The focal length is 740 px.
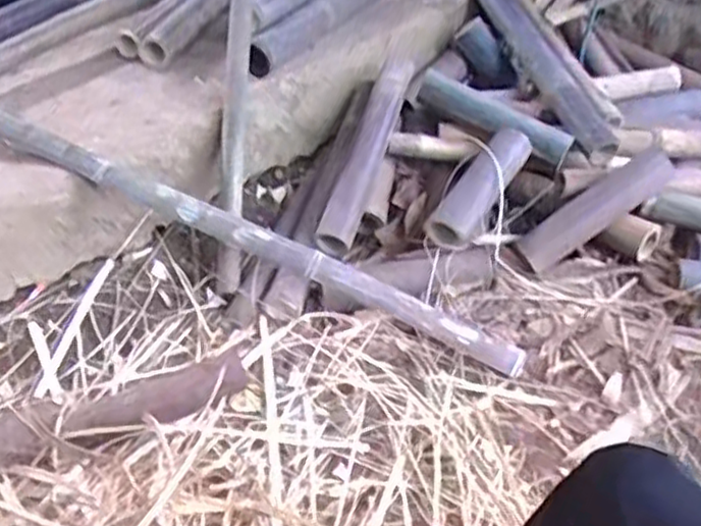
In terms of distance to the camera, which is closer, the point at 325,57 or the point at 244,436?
the point at 244,436

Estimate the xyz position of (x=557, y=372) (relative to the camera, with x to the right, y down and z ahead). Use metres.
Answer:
(0.351, 0.185, 1.247)

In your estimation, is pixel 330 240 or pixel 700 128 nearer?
pixel 330 240

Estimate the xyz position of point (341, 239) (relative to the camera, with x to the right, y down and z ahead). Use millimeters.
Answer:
(-16, -43, 1329)

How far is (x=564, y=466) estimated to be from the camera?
1.11 m

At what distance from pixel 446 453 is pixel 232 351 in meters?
0.39

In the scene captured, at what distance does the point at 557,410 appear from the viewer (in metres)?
1.19

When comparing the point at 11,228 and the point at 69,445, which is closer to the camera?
the point at 69,445

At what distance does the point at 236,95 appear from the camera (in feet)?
4.63

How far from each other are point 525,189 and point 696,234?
0.34 metres

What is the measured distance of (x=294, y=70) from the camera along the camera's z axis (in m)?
1.50

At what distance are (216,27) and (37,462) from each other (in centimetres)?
98.0

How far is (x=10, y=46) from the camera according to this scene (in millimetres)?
1477

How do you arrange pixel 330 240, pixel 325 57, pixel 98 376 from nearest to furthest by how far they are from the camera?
pixel 98 376, pixel 330 240, pixel 325 57

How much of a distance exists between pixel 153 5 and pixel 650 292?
125.8 cm

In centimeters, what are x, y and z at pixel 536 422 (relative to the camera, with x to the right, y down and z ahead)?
(29.3, 25.2, 116.3)

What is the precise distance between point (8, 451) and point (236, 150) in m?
0.67

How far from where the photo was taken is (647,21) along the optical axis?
1.76m

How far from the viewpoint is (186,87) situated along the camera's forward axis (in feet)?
4.78

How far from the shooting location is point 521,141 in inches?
56.36

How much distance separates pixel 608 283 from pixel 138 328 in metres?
0.88

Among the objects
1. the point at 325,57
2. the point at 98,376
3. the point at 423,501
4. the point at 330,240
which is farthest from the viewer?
the point at 325,57

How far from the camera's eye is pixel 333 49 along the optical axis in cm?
156.1
